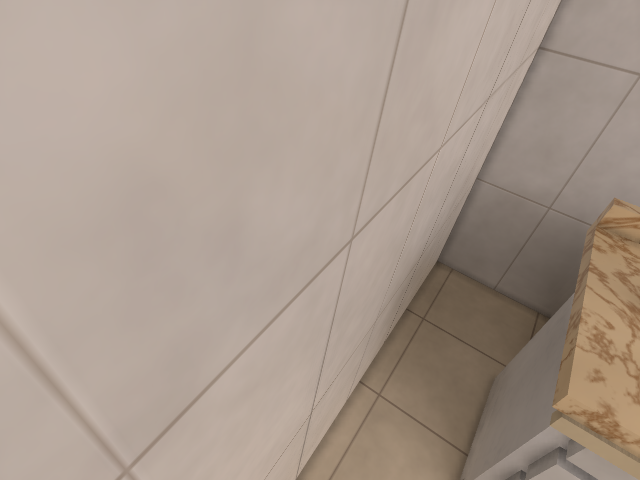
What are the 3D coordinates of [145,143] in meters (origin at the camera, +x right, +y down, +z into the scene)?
(-0.079, -0.044, 0.168)

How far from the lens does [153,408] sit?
0.282 metres

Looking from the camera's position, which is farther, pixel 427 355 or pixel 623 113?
pixel 427 355

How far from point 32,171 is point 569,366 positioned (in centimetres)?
93.5

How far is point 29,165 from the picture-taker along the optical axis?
13.3cm

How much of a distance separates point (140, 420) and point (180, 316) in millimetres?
91

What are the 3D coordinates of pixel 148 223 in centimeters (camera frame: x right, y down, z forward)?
(-8.9, -0.9, 19.2)

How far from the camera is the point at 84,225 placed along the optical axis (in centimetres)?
16.2

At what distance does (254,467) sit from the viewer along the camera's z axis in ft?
2.204

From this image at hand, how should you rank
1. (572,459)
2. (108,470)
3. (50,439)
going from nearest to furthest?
(50,439) < (108,470) < (572,459)

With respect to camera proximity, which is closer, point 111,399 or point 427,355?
point 111,399

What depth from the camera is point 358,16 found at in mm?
267

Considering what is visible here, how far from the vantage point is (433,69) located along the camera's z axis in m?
0.468

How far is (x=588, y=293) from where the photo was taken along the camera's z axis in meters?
0.912

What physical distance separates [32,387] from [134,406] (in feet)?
0.304

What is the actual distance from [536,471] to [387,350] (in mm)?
825

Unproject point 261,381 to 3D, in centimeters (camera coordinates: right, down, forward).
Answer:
(-7.5, 18.1, 47.3)

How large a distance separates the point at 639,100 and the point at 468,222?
0.845 metres

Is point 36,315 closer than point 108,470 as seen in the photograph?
Yes

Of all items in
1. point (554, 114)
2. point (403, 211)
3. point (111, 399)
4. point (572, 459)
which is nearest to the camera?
point (111, 399)

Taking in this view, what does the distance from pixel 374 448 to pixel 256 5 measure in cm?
158.0

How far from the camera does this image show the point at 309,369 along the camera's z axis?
26.60 inches

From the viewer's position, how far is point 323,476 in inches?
53.24
